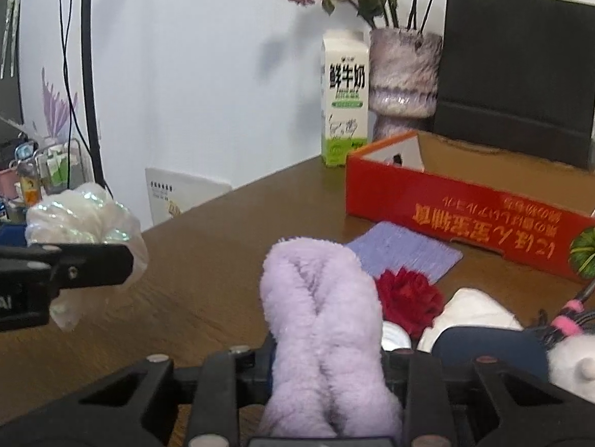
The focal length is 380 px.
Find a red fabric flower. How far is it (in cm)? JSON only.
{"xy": [407, 300], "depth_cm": 24.6}
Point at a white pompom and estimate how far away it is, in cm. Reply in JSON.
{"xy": [586, 366], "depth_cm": 16.5}
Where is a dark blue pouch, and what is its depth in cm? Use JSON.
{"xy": [484, 342], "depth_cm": 20.0}
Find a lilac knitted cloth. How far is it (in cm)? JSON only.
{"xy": [402, 253], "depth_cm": 35.6}
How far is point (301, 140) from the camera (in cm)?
86.0
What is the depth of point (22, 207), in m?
1.564
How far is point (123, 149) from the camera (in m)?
1.267
